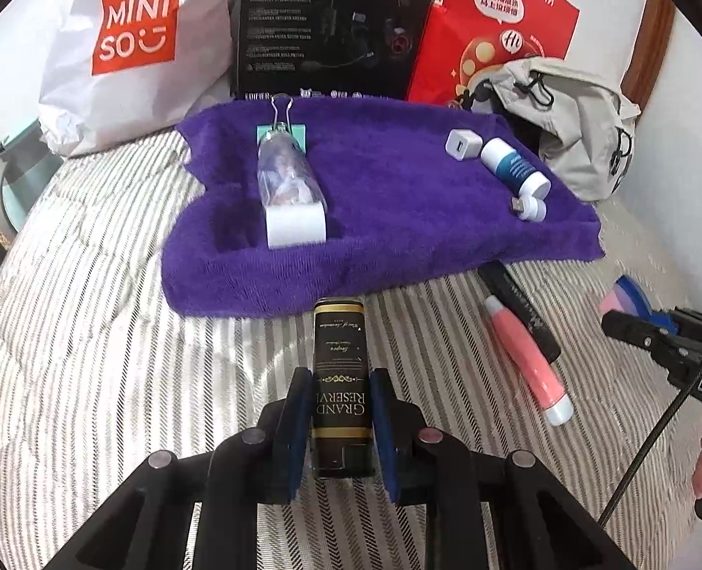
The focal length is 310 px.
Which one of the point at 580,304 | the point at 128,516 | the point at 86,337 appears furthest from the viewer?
the point at 580,304

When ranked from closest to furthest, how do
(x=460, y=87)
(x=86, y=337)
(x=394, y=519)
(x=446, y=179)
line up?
(x=394, y=519) → (x=86, y=337) → (x=446, y=179) → (x=460, y=87)

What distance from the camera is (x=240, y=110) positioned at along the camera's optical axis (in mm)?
242

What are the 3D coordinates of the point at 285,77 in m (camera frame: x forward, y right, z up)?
(0.295, -0.073, 0.242)

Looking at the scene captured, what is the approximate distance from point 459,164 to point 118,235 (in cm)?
31.5

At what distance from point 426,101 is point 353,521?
16.63 inches

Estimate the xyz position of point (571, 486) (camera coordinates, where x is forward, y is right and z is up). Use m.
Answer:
(0.115, 0.129, -0.114)

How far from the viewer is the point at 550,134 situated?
0.31m

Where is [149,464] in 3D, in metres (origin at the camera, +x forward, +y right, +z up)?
(0.055, -0.049, -0.044)

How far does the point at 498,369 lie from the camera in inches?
6.26

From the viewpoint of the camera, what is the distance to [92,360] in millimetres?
122

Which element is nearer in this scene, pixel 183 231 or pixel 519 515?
pixel 519 515

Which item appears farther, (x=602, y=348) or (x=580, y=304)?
(x=580, y=304)

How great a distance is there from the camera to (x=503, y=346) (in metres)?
0.17

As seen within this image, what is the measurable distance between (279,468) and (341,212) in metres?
0.17

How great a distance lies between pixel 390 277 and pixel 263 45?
0.30 meters

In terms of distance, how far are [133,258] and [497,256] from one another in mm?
245

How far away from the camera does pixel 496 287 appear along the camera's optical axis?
0.612 feet

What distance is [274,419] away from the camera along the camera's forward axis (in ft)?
0.27

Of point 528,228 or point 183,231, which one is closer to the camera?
point 183,231

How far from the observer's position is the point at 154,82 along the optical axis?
20.4 cm

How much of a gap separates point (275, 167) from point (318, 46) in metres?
0.22

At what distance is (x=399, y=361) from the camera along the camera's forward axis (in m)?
0.15
